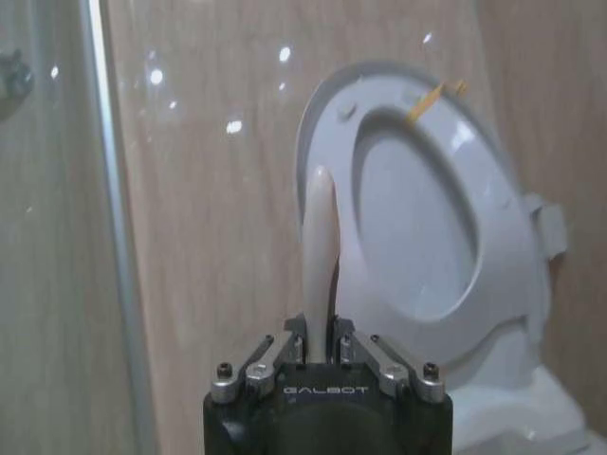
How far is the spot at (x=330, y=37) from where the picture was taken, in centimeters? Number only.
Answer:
90.5
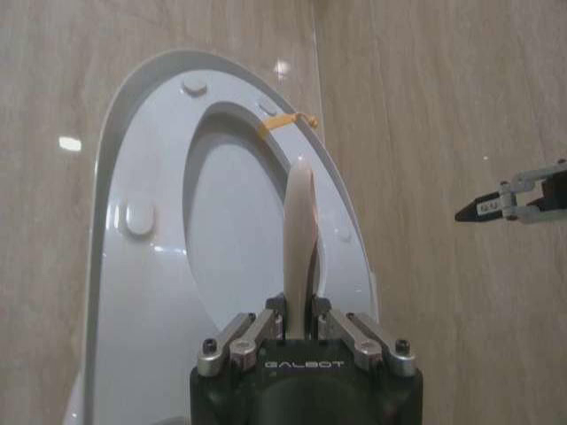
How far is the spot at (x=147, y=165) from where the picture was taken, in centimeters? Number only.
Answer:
35.2
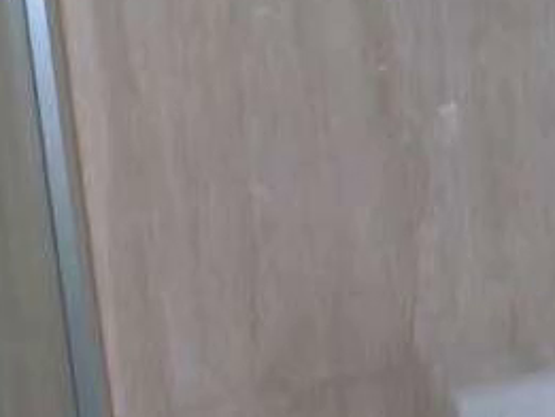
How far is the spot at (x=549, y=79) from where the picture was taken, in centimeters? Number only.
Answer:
79.9
